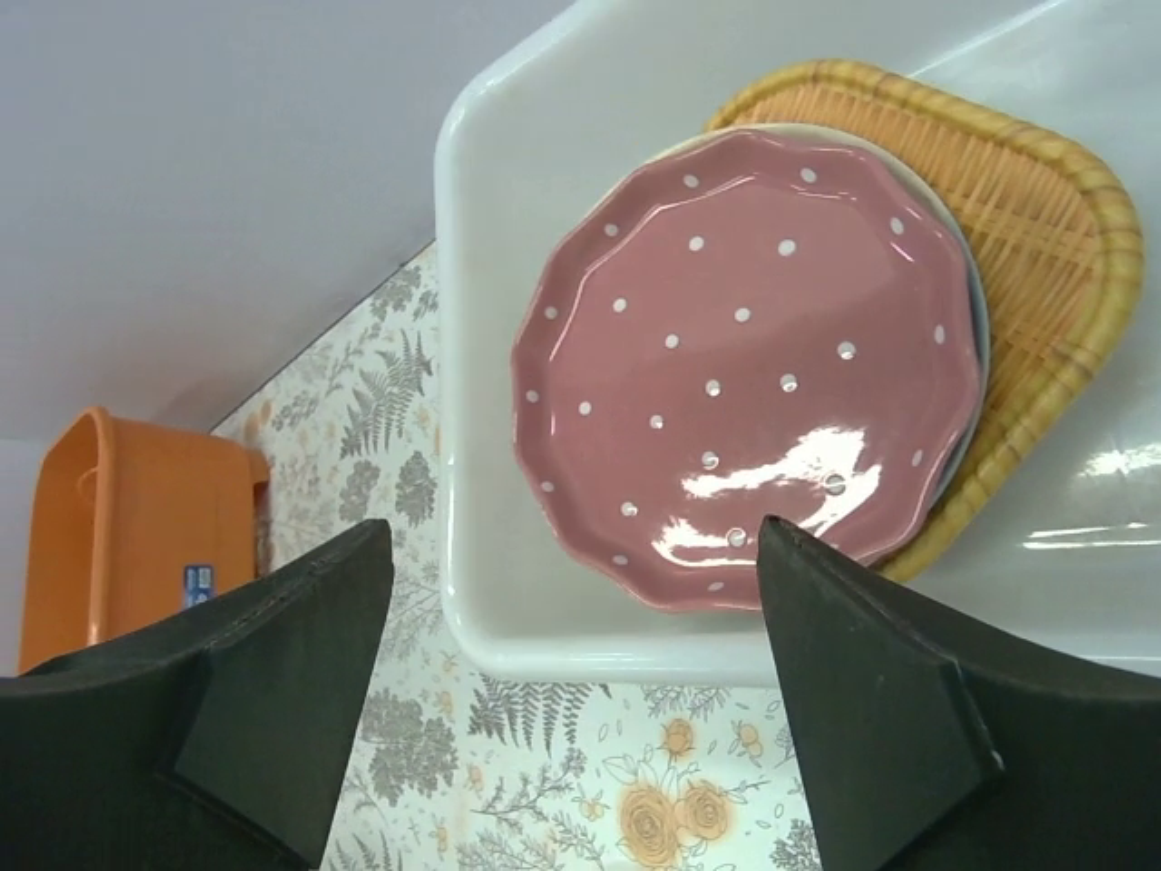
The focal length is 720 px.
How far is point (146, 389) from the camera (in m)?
0.801
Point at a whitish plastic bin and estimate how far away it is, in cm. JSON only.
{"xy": [1058, 563], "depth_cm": 28.7}
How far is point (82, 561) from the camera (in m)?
0.824
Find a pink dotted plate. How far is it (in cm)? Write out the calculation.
Pixel: (744, 349)
Edge pixels: (518, 458), (965, 282)
Apparent size = √((965 − 518)² + (458 − 282)²) = 480 px
Physical size ≈ 19.5 cm
Distance from the camera = focal length × physical size ÷ apparent size = 720 × 19.5 ÷ 480 = 29.2 cm
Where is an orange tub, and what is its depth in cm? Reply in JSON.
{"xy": [142, 508], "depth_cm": 65.9}
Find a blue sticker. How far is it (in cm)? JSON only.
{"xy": [200, 576], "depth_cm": 68.9}
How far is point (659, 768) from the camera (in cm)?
40.2
